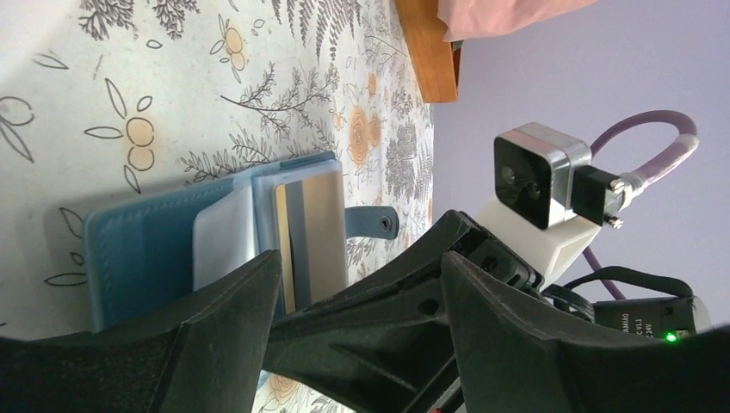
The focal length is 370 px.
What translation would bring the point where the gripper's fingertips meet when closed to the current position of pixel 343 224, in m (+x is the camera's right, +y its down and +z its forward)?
(-0.011, -0.011, 0.062)

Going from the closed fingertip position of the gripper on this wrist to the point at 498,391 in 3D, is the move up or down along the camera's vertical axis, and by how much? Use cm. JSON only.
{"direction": "down", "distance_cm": 2.5}

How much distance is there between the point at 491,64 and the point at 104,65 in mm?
634

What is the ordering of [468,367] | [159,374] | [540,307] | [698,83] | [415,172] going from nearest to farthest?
[159,374] < [540,307] < [468,367] < [415,172] < [698,83]

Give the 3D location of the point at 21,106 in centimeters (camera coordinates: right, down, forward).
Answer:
(-7.9, -2.4, 8.4)

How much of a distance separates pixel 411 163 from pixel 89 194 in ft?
1.338

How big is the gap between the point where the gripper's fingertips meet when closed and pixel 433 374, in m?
0.069

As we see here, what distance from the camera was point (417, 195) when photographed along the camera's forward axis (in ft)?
1.716

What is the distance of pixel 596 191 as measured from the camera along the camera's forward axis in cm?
15.7

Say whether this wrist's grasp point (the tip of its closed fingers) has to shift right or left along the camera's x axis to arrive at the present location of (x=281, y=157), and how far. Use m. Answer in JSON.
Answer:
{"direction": "left", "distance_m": 0.041}

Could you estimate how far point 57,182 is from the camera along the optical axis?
0.091 meters

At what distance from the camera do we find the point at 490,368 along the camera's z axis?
0.307ft

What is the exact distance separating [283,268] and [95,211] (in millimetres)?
85

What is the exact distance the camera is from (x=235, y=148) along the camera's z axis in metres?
0.155

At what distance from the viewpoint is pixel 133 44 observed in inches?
4.27

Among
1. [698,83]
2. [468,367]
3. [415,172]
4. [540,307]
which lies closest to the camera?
[540,307]

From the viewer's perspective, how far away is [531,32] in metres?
0.600

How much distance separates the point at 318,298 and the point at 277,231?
0.169 feet

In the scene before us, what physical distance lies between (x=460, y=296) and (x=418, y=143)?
1.385 feet

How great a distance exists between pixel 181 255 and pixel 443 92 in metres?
0.459

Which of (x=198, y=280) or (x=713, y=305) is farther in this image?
(x=713, y=305)

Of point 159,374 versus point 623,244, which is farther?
point 623,244

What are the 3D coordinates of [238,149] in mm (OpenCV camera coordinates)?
(-54, -26, 156)

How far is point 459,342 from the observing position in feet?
0.399

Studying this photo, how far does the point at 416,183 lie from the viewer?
1.702 ft

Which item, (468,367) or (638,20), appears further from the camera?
(638,20)

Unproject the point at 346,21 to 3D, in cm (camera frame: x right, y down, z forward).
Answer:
(-1.4, -13.2, 25.8)
